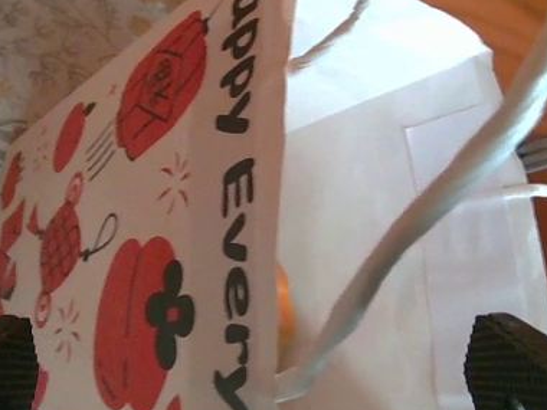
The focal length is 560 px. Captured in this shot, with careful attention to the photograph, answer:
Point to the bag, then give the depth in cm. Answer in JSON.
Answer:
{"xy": [200, 238], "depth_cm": 15.8}

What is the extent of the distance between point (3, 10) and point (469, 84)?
31.1 cm

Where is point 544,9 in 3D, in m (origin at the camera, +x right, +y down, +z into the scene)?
(0.307, -0.221, 0.630)

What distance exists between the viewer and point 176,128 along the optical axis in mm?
182

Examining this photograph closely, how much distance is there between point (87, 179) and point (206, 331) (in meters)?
0.110

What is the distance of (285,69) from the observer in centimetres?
14.2

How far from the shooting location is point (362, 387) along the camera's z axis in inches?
10.02

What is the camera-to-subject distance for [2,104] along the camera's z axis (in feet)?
1.163

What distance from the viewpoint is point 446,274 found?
24.1 centimetres

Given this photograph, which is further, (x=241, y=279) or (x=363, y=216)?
(x=363, y=216)

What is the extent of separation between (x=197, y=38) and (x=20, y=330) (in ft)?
0.403

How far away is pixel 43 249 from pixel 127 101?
0.257 ft

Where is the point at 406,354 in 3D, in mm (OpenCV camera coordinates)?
(56, 62, 247)

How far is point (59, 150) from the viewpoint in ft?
0.875

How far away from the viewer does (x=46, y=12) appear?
38.9 cm

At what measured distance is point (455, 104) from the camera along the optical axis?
0.240m

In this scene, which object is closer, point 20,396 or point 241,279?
point 20,396

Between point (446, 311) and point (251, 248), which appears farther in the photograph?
point (446, 311)
